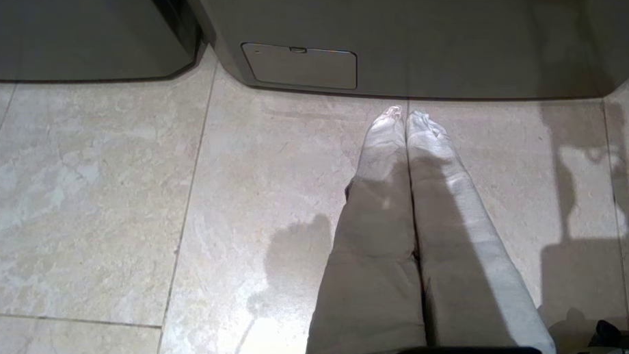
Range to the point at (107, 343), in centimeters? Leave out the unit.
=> 68.4
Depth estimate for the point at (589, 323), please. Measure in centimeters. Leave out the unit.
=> 60.8
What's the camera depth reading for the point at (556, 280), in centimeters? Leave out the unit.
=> 62.9
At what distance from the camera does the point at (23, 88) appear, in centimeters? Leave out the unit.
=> 80.0
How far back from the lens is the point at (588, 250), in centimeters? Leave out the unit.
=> 63.7
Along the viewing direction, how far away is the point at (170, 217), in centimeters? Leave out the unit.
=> 72.2
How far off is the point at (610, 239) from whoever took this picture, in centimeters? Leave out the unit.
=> 63.7
